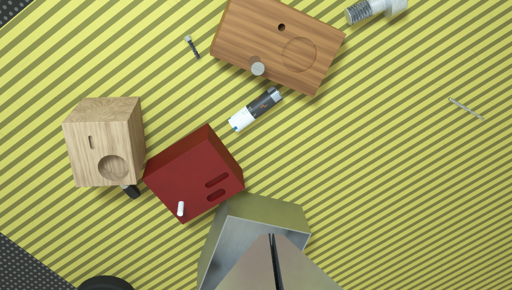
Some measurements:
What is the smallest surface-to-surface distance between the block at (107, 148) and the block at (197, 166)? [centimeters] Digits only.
1
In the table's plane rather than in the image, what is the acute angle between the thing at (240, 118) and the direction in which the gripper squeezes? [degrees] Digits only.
38
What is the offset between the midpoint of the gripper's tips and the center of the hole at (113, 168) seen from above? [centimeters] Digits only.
16
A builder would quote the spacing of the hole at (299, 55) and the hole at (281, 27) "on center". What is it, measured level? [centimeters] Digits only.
4
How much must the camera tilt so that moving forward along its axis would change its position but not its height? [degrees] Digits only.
63
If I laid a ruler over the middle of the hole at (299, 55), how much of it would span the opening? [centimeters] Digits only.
4
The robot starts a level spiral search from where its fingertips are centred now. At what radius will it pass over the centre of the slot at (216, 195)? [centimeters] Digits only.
16
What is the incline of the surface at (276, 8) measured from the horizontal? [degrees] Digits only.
0
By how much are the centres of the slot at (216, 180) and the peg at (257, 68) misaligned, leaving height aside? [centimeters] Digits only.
15
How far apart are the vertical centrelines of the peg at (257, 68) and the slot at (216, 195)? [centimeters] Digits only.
17
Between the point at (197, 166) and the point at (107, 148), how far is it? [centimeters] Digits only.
10
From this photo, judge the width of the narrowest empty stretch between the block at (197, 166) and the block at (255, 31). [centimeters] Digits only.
9
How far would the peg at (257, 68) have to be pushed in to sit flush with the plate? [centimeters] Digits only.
3
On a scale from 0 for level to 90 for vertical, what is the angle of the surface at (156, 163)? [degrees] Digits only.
90
